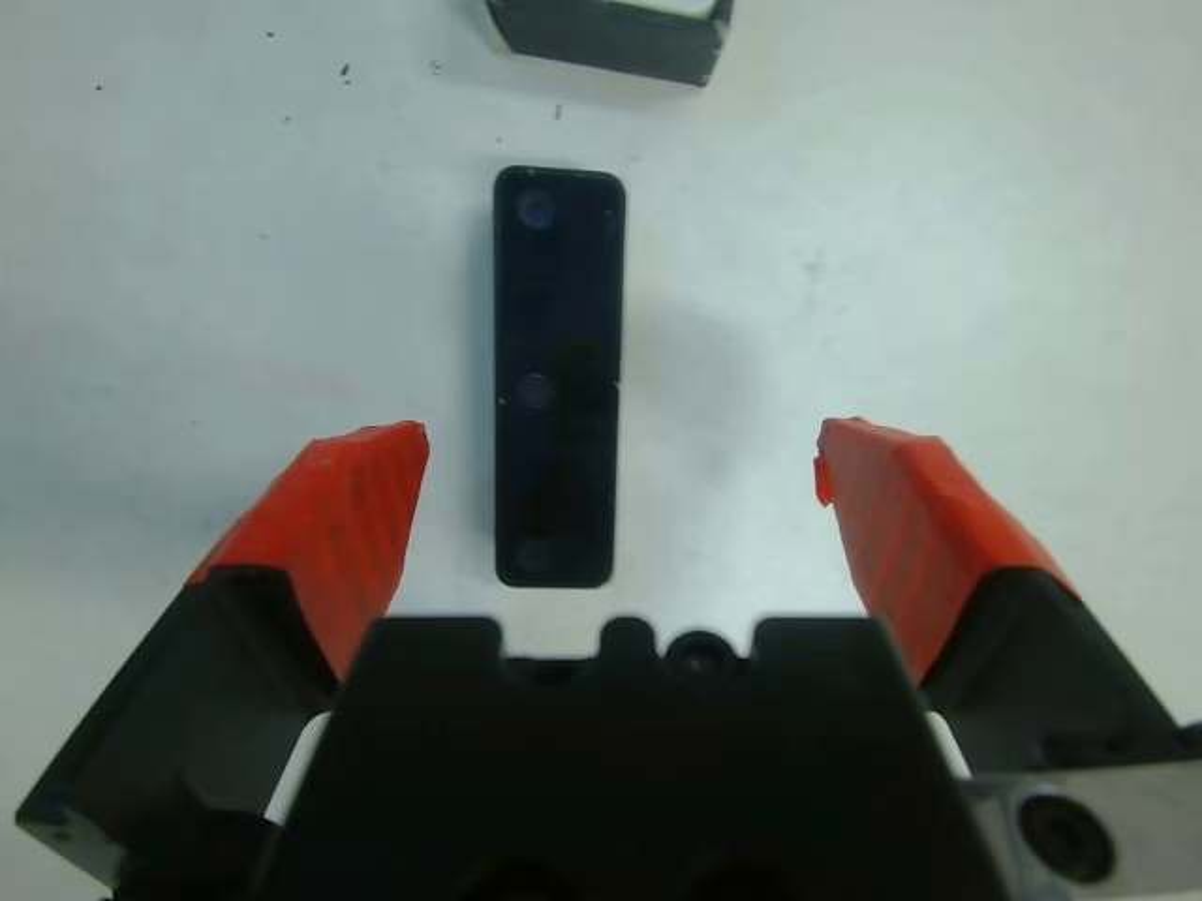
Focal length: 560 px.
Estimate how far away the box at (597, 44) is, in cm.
11.8
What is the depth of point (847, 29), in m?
0.122
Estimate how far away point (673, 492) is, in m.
0.138
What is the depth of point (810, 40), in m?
0.123
